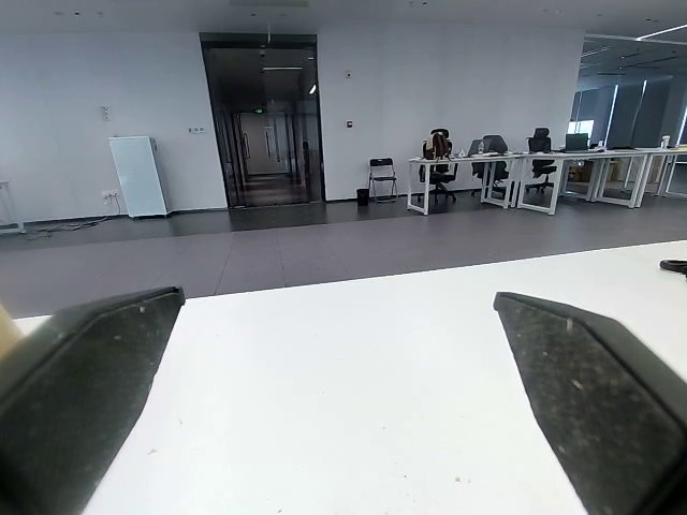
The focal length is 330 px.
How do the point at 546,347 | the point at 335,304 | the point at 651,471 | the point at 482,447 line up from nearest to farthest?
the point at 651,471
the point at 546,347
the point at 482,447
the point at 335,304

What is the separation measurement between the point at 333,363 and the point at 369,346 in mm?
39

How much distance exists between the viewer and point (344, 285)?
426 millimetres

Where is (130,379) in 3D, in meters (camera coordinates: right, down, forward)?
(-0.049, 0.024, 0.076)

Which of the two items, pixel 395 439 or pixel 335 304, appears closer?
pixel 395 439

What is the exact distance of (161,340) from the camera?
88 mm

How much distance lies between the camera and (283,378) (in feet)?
0.844

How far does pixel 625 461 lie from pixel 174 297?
108mm

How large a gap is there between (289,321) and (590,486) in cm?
29.8

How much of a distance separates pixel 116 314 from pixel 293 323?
268 mm

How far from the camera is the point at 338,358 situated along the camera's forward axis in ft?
0.909

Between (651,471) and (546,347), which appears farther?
(546,347)

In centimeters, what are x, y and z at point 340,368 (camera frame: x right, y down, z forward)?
(-0.1, 7.5, 26.5)

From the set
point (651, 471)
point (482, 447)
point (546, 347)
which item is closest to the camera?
point (651, 471)

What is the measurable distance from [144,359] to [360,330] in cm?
24.7

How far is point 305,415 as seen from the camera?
0.220 m

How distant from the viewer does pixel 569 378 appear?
0.222ft

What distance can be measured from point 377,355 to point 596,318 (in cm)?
22.3

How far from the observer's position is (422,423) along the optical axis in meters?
0.210

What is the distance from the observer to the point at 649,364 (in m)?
0.055

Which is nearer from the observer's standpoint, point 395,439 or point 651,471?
point 651,471

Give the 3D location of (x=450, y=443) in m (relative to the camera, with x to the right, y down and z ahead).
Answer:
(0.065, 0.100, 0.195)

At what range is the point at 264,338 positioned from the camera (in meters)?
0.311
